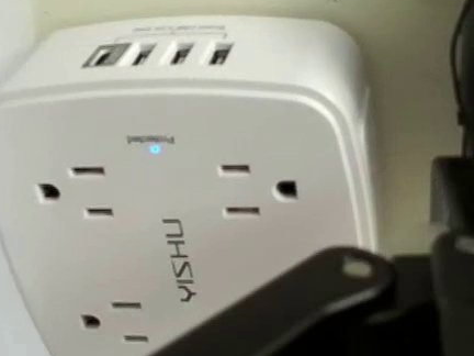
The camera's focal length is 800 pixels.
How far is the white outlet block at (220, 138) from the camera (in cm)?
21.7
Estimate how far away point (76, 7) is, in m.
0.226
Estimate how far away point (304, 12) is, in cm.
21.8
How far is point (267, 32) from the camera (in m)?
0.207
